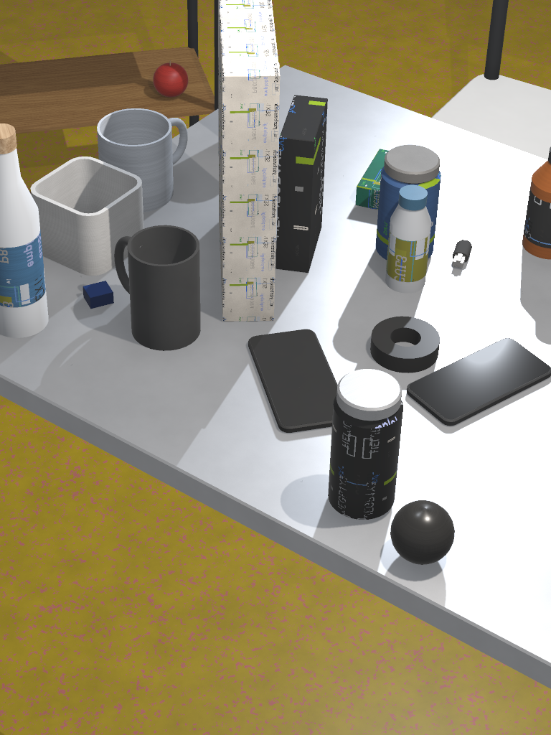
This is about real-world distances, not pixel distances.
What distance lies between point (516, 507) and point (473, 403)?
0.467 ft

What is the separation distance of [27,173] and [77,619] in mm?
1340

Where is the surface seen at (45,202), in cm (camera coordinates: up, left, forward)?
(18.0, 25.1, 165.5)

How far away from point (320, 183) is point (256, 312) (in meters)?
0.180

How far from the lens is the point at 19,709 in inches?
89.24

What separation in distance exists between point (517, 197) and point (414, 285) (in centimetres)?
24.1

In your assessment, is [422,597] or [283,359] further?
[283,359]

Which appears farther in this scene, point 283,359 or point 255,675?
point 255,675

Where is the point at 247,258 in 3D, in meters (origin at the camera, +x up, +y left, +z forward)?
(0.113, 0.029, 1.570)

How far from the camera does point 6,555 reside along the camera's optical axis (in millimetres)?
2510

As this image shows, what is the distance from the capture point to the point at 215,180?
183.8 cm

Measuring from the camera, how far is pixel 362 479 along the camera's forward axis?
135.4 cm

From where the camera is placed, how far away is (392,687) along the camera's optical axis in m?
2.312

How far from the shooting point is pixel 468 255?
171.2 cm

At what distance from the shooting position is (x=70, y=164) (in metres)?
1.714

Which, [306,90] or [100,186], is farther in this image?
[306,90]

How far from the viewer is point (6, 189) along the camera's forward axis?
149.2 centimetres
